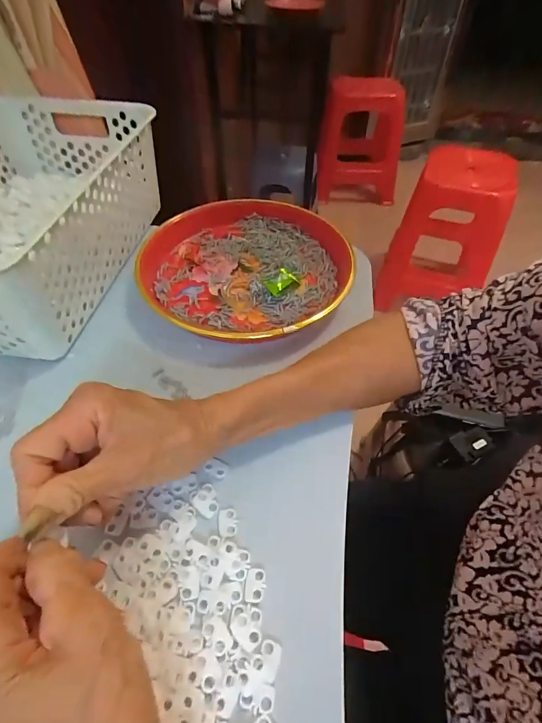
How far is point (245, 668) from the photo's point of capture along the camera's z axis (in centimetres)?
20.5

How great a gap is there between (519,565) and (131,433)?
0.300 meters

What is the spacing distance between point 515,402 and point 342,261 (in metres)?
0.221

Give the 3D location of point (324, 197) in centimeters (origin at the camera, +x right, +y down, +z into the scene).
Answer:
(30.9, -94.6, 221.6)

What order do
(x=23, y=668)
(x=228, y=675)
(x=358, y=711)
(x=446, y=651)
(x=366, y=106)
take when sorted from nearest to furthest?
(x=23, y=668), (x=228, y=675), (x=446, y=651), (x=358, y=711), (x=366, y=106)

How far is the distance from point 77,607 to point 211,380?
0.199 meters

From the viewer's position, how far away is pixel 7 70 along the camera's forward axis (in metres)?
0.431

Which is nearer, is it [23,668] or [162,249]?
[23,668]

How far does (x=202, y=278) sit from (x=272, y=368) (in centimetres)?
14.1

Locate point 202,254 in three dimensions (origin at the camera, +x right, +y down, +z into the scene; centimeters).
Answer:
(-7.9, -12.5, 44.5)

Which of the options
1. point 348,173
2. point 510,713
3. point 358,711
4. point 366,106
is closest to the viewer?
point 510,713

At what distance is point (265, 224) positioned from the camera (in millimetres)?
472

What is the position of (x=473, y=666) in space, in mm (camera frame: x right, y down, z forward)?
(150, 225, 284)

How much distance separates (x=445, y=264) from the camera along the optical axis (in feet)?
5.723

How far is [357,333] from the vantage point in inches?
12.16

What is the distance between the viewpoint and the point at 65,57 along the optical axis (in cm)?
42.6

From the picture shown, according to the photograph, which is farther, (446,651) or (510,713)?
(446,651)

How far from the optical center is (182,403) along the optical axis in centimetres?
24.3

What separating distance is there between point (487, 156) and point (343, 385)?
138.6 cm

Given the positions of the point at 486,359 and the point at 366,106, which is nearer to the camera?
the point at 486,359

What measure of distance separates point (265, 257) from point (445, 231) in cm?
133.4

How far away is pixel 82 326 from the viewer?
1.189 ft

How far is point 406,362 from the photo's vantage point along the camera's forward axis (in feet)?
0.958
